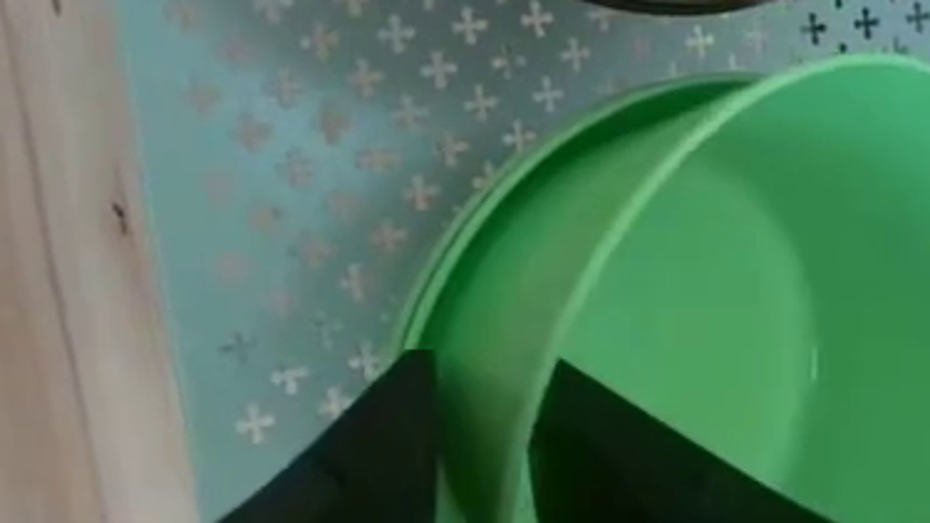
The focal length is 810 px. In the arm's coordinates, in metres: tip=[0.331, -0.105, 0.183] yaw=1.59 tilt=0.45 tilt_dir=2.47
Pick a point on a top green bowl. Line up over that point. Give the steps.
Top green bowl: at (775, 340)
Going straight down, the gripper lands at: (369, 333)
Gap right in the picture ≈ 0.071 m
Gap up in the picture ≈ 0.000 m
Picture right, in the arm's axes = (cos(yaw), sin(yaw)) = (cos(1.59), sin(1.59)) = (-0.019, 1.000)
Picture up, in the arm's axes = (-sin(yaw), cos(yaw)) = (-1.000, -0.019)
Move = gap right * picture right + gap up * picture up = 0.071 * (-0.019, 1.000) + 0.000 * (-1.000, -0.019) = (-0.001, 0.071) m
Target = tip + move = (0.331, -0.105) + (-0.001, 0.071) = (0.330, -0.034) m
Distance to move = sqrt((-0.001)^2 + 0.071^2) = 0.071 m
Lined up before the move (within 0.02 m)? 0.071 >= 0.02, so no
